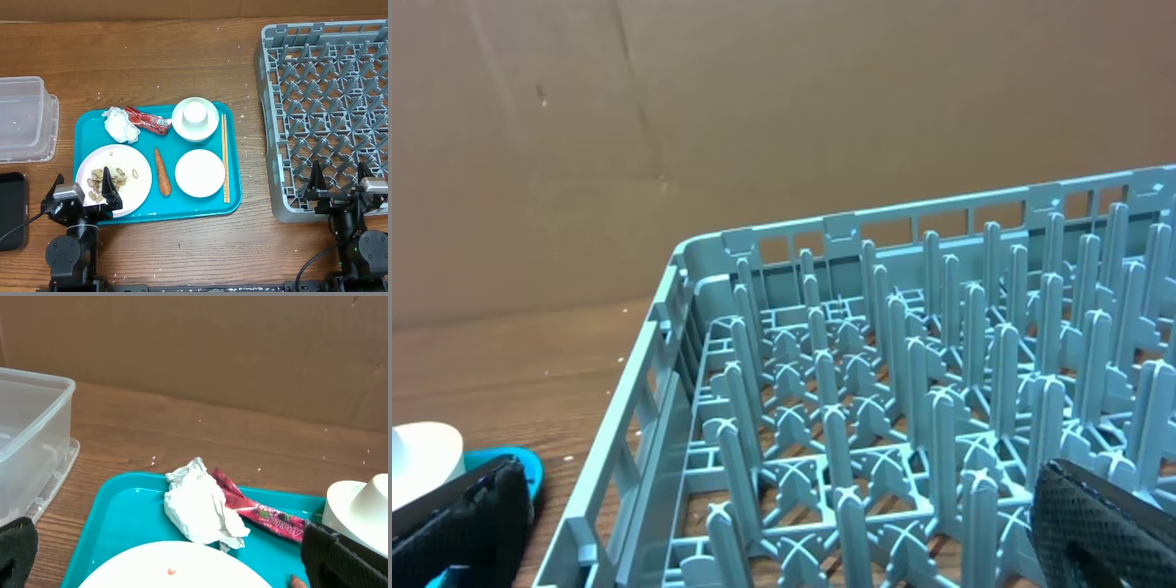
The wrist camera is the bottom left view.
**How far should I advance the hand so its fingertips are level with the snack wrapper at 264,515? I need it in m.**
Roughly 0.160 m ahead of the tips.

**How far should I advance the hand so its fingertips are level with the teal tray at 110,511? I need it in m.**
Roughly 0.170 m ahead of the tips.

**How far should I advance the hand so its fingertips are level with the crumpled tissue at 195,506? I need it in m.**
Roughly 0.159 m ahead of the tips.

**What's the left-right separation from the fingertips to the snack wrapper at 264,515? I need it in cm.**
I'd say 10.2 cm to the right.

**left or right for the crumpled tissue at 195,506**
Right!

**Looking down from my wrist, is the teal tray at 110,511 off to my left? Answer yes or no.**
Yes.

